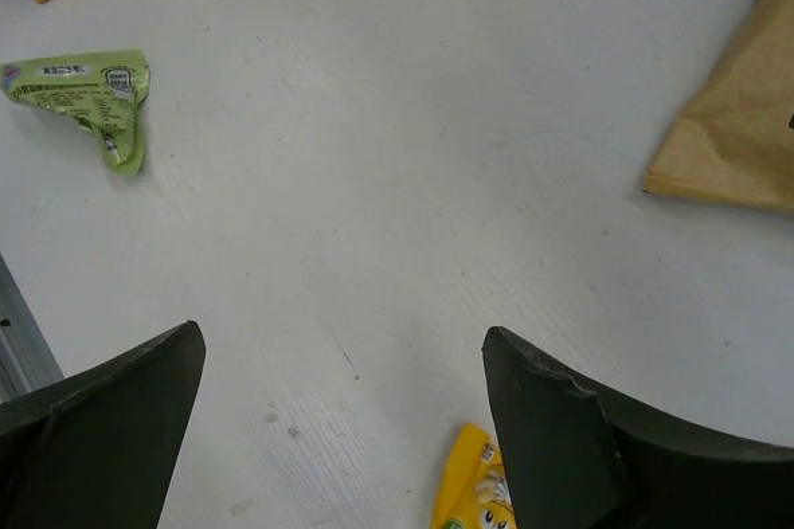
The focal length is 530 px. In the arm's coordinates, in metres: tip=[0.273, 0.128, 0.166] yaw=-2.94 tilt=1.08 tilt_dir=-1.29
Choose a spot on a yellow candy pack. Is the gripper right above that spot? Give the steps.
Yellow candy pack: at (473, 526)
Spot straight below the gripper: (391, 360)
Gap right in the picture: about 0.042 m
Gap up in the picture: about -0.081 m
Picture right, in the arm's axes = (cos(yaw), sin(yaw)) = (cos(-2.94), sin(-2.94)) = (-0.980, -0.200)
Picture up, in the arm's axes = (-sin(yaw), cos(yaw)) = (0.200, -0.980)
Move = gap right * picture right + gap up * picture up = 0.042 * (-0.980, -0.200) + (-0.081) * (0.200, -0.980) = (-0.057, 0.071) m
New position = tip + move = (0.273, 0.128) + (-0.057, 0.071) = (0.216, 0.199) m
Distance to move = sqrt((-0.057)^2 + 0.071^2) = 0.091 m
Lined up (within 0.02 m)? 0.091 >= 0.02, so no
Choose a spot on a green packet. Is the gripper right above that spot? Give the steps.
Green packet: at (100, 90)
Spot straight below the gripper: (391, 360)
Gap right in the picture: about -0.181 m
Gap up in the picture: about 0.165 m
Picture right, in the arm's axes = (cos(yaw), sin(yaw)) = (cos(-2.94), sin(-2.94)) = (-0.980, -0.200)
Picture up, in the arm's axes = (-sin(yaw), cos(yaw)) = (0.200, -0.980)
Move = gap right * picture right + gap up * picture up = -0.181 * (-0.980, -0.200) + 0.165 * (0.200, -0.980) = (0.210, -0.126) m
New position = tip + move = (0.273, 0.128) + (0.210, -0.126) = (0.483, 0.002) m
Distance to move = sqrt(0.210^2 + (-0.126)^2) = 0.245 m
Lined up (within 0.02 m)? 0.245 >= 0.02, so no
